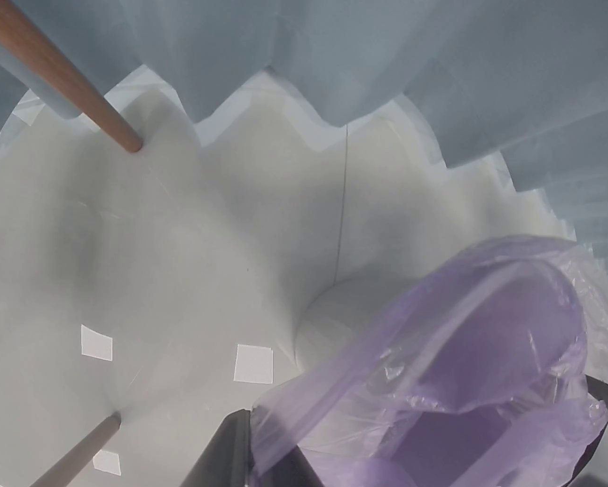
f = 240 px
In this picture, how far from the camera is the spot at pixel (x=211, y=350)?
Depth: 282 millimetres.

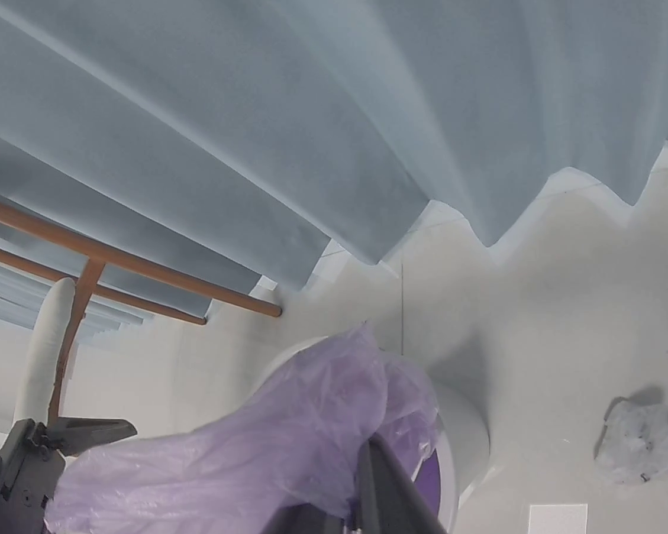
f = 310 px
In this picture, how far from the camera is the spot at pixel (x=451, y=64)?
Depth: 212 millimetres.

